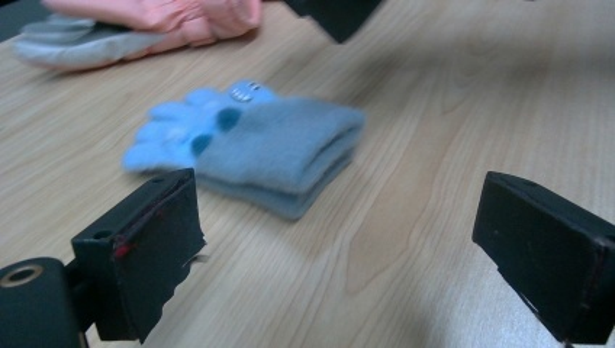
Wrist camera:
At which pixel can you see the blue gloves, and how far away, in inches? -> (254, 142), 6 in
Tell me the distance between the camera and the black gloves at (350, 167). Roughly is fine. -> not in this picture
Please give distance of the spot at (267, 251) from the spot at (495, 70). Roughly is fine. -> 8 in
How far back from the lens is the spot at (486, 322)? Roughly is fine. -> 4 in
